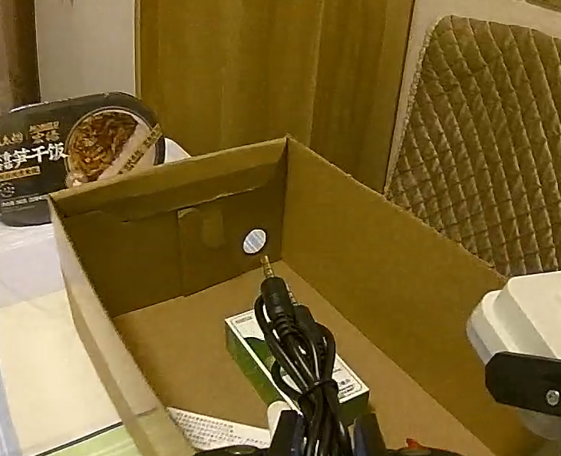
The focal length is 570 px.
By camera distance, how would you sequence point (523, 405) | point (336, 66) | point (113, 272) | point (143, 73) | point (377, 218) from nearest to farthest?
1. point (523, 405)
2. point (377, 218)
3. point (113, 272)
4. point (143, 73)
5. point (336, 66)

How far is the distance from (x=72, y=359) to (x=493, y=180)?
64.9cm

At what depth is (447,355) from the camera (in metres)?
0.390

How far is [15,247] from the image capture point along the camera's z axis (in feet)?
1.848

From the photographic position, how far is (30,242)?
22.52 inches

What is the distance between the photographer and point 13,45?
1319mm

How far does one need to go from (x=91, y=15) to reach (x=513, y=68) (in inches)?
26.47

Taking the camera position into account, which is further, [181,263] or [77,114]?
[77,114]

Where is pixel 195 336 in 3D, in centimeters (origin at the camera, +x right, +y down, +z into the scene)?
(-7.1, 8.8, 46.4)

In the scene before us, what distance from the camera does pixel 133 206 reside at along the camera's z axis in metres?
0.436

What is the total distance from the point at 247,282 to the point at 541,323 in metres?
0.363

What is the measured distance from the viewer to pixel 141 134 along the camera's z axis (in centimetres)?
61.4

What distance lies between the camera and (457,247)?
35.5cm

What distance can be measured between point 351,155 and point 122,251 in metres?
0.681

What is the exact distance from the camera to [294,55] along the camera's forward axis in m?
0.879

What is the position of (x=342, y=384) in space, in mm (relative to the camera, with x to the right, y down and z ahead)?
(42, 106, 381)

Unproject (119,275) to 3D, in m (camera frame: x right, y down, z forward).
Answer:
(-0.133, 0.037, 0.458)

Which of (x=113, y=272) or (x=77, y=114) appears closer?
(x=113, y=272)

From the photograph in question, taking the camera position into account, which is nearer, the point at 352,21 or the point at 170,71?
the point at 170,71

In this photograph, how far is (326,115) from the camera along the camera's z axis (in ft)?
3.207

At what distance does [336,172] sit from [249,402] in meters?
0.187

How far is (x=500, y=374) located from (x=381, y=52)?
0.885 meters

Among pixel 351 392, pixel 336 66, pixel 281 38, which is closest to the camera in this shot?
pixel 351 392
